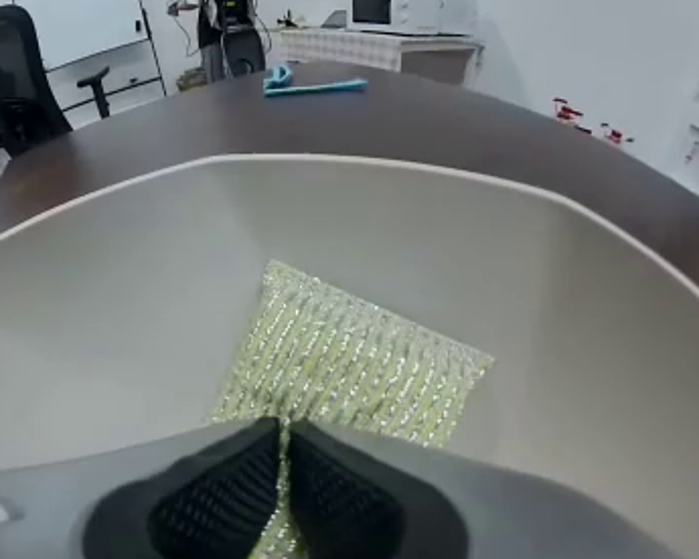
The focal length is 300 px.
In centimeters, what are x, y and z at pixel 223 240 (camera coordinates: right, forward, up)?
(-5.3, 12.3, 1.7)

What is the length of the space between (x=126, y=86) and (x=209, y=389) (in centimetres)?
404.3

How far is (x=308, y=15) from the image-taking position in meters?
2.759

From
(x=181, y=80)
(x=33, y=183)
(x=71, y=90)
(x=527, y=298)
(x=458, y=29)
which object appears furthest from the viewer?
(x=181, y=80)

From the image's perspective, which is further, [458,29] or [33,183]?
[458,29]

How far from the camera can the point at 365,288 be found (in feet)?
0.422

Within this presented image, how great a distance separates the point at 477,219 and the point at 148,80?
4.113m

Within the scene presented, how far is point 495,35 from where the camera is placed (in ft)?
6.093

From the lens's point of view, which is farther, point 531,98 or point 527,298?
point 531,98

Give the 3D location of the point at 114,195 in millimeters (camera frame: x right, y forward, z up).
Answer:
(-83, 88, 31)

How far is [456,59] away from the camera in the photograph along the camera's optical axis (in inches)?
75.89

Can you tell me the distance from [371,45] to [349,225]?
6.117 ft

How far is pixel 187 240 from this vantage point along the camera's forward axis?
109 millimetres

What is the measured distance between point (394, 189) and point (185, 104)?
578 mm

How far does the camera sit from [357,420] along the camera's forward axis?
118 millimetres

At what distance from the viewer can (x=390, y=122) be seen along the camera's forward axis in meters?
0.396

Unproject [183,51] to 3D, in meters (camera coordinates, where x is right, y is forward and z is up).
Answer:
(-1.873, 2.832, 2.801)

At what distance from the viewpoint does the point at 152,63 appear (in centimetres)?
259.7

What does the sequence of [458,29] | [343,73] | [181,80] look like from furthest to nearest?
1. [181,80]
2. [458,29]
3. [343,73]

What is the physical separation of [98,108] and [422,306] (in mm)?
1355

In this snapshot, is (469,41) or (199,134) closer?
(199,134)

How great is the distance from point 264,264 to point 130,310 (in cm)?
6.1

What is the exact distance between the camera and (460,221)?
10.6 cm
